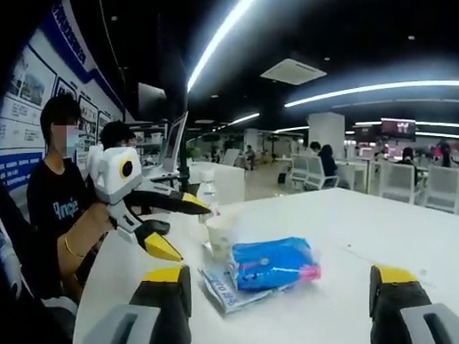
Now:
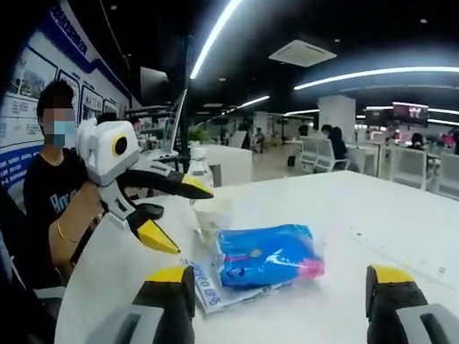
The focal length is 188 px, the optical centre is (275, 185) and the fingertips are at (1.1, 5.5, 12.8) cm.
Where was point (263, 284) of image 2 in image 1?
[272, 286]
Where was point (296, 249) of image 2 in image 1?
[297, 258]
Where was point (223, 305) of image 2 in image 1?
[239, 305]
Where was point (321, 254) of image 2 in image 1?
[317, 261]
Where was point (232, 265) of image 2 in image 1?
[245, 272]
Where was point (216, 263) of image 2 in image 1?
[231, 271]
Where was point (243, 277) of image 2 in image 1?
[256, 281]
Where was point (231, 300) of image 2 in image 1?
[246, 301]
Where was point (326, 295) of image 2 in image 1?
[323, 295]
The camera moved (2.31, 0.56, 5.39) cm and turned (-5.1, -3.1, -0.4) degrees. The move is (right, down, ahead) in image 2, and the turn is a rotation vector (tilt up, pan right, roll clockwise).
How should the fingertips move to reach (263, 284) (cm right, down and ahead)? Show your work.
In image 1: (272, 286)
Lens distortion: too large to triangulate
Estimated depth ≈ 21.2 cm
Right of the camera ≈ -1.6 cm
Down from the camera ≈ 12.4 cm
From the fingertips = (right, down, depth) - fingertips = (-1.6, 12.4, 21.2) - (1.1, 5.5, 12.8) = (-2.7, 6.9, 8.4) cm
Between the fingers? no
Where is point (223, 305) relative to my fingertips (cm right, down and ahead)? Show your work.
In image 1: (239, 305)
Lens distortion: too large to triangulate
Estimated depth ≈ 18.1 cm
Right of the camera ≈ -6.1 cm
Down from the camera ≈ 14.0 cm
From the fingertips = (right, down, depth) - fingertips = (-6.1, 14.0, 18.1) - (1.1, 5.5, 12.8) = (-7.2, 8.5, 5.3) cm
Between the fingers? no
